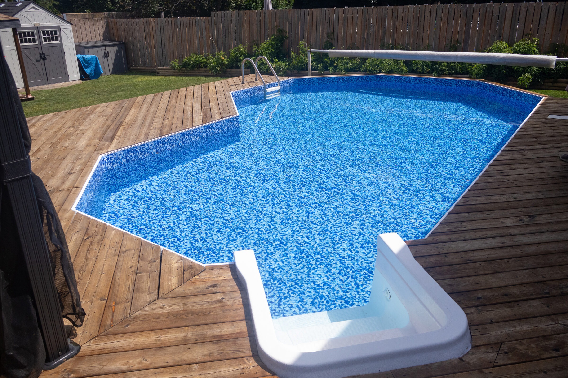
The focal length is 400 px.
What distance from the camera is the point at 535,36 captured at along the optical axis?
8.86 meters

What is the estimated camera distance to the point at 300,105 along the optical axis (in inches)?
322

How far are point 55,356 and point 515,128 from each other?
22.5 feet

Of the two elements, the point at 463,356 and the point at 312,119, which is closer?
the point at 463,356

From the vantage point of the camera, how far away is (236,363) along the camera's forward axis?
5.44ft

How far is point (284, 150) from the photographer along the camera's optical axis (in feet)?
18.8

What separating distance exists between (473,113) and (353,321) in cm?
625

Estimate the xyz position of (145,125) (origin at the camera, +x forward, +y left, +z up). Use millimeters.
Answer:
(5586, 1960, 901)

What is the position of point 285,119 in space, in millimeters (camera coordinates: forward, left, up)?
(7160, -28, 1253)

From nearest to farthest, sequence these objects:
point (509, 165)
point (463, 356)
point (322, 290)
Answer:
point (463, 356)
point (322, 290)
point (509, 165)

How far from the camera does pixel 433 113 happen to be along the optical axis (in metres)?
7.40

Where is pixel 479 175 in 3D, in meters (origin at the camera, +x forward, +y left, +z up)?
(3.75, -1.85, 0.13)

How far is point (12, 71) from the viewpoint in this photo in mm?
9211

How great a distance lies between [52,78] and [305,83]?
633 cm

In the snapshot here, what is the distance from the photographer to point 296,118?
7.26 meters

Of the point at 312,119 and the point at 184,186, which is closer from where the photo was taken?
the point at 184,186

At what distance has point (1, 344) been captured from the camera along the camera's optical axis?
147 centimetres

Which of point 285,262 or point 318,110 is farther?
point 318,110

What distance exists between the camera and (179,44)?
12188 millimetres

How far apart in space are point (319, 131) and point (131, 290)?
4868 mm

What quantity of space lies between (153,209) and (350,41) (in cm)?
845

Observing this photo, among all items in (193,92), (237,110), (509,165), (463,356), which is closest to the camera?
(463,356)

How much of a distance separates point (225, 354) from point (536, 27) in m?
10.2
